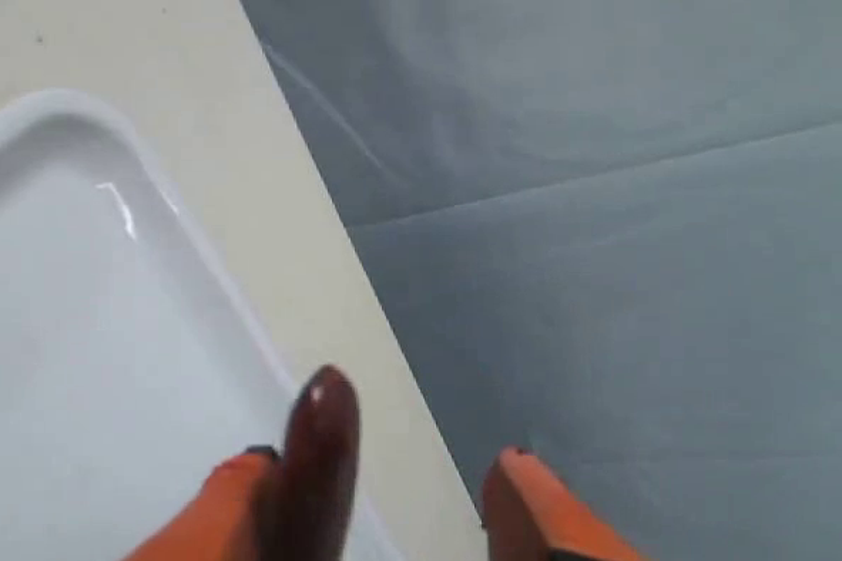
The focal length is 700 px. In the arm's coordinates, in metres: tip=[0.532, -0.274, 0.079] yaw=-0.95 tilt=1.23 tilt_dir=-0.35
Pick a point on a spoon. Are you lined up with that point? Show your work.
Spoon: pixel (311, 491)
Where the gripper would land, going straight down: (14, 488)
Offset right in the picture ≈ -0.019 m (measured parallel to the ground, though from here the point appears right of the landing spot)
Offset up in the picture ≈ 0.001 m
Picture right, in the arm's axes = (cos(yaw), sin(yaw)) = (cos(-0.95), sin(-0.95)) = (0.582, -0.813)
Picture up, in the arm's axes = (-sin(yaw), cos(yaw)) = (0.813, 0.582)
Move = offset right × picture right + offset up × picture up = -0.019 × (0.582, -0.813) + 0.001 × (0.813, 0.582) = (-0.010, 0.016) m
Goal = tip + move = (0.532, -0.274) + (-0.010, 0.016) = (0.522, -0.258) m
Distance to move = √((-0.010)² + 0.016²) = 0.019 m
Lined up (within 0.02 m)? 0.019 < 0.02, so yes
